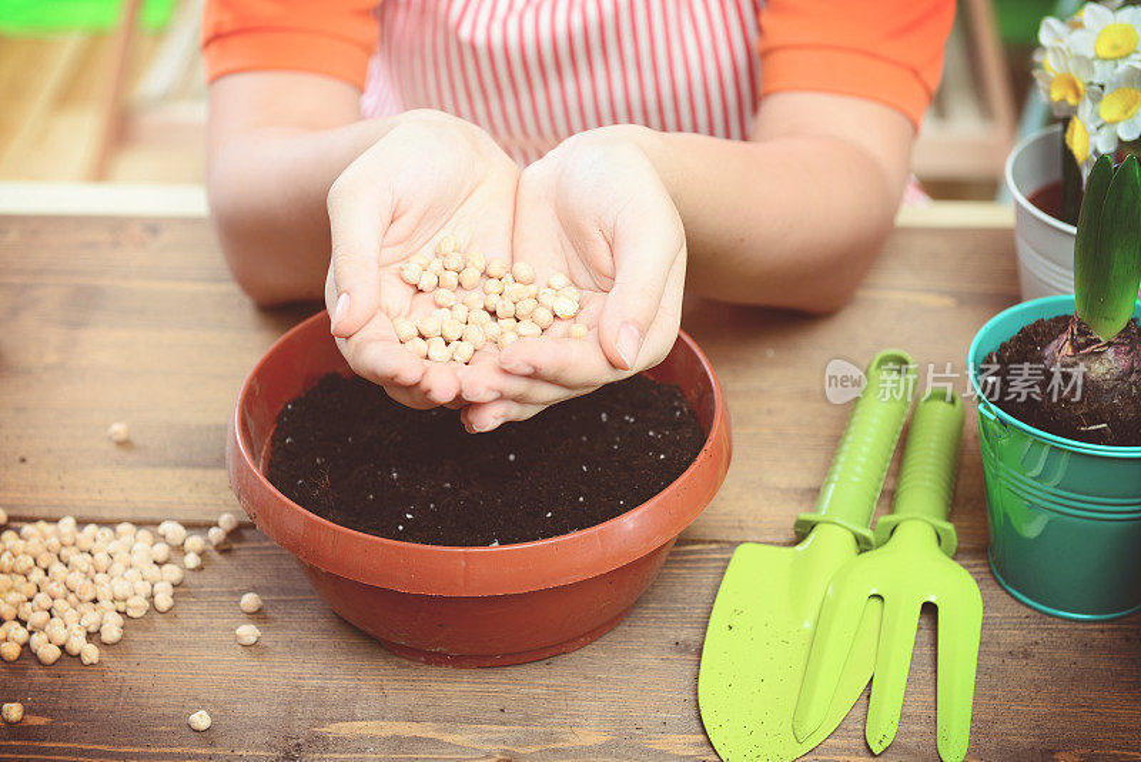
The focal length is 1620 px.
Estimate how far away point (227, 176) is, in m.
1.007
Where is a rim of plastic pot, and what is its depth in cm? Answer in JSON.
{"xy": [484, 560], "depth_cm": 74.8}
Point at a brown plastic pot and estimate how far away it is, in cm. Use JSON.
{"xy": [469, 578], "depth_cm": 75.0}
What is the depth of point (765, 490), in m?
0.914
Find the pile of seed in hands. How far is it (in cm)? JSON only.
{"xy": [481, 304], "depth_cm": 85.8}
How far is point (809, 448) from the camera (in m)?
0.939
